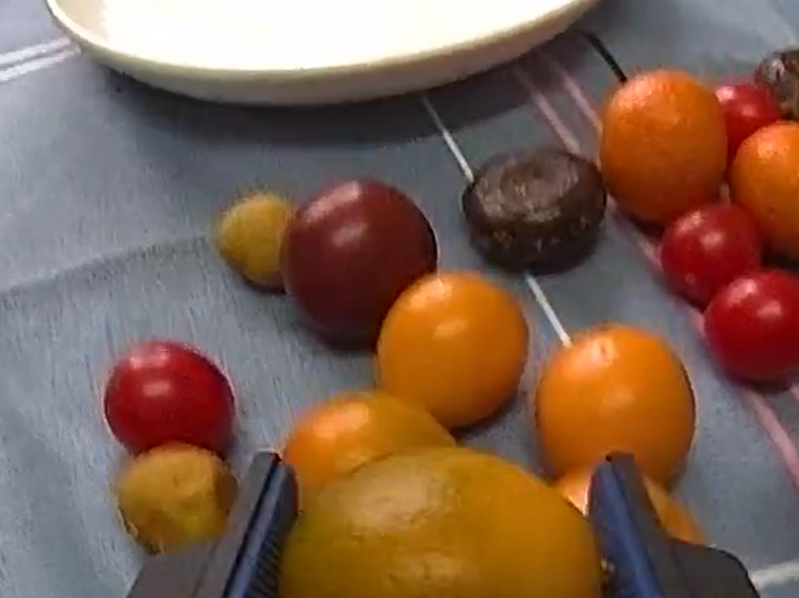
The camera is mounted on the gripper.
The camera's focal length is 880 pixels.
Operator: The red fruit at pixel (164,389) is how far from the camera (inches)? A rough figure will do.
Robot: 8 inches
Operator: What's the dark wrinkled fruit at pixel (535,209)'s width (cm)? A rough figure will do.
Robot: 4 centimeters
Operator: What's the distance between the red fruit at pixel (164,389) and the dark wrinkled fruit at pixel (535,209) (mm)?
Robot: 113 millimeters
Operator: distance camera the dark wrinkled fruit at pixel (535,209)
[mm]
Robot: 246 millimeters
